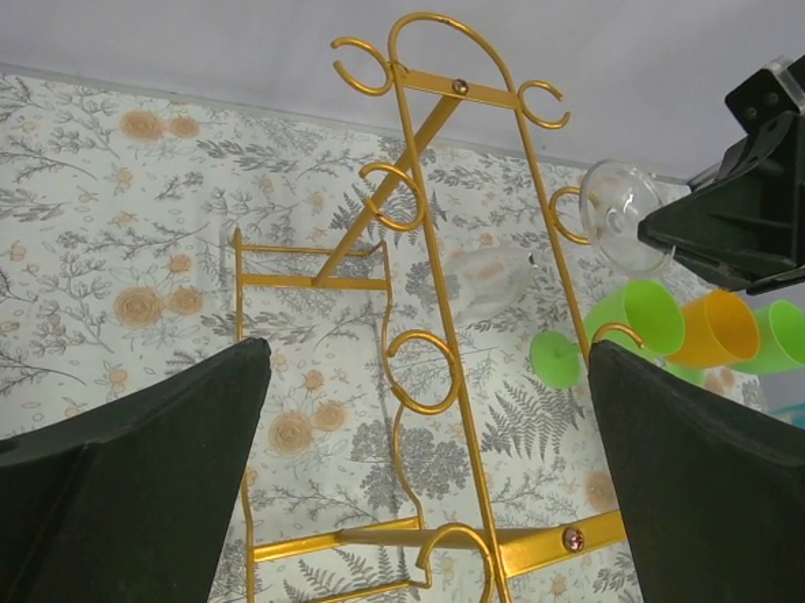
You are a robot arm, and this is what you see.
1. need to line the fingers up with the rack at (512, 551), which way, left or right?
right
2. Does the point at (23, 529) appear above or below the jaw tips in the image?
below
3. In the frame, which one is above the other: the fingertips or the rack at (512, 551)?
the fingertips
